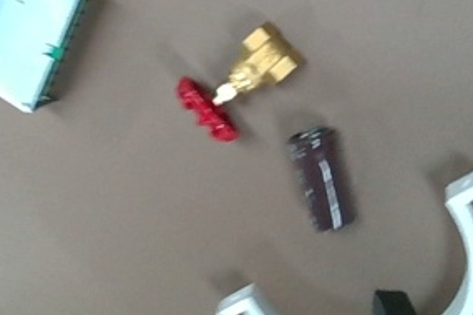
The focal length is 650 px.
What does the capacitor measure lengthwise in millimeters? Tell me briefly.

64 millimetres or so.

Edge to edge, how wide is the capacitor in millimeters? Tell me briefly.

28 millimetres wide.

Tell me how far it is between the white curved clip at [470, 277] and the brass valve at [241, 82]. [millimeters] Tell me briefly.

Best guess: 183 millimetres.

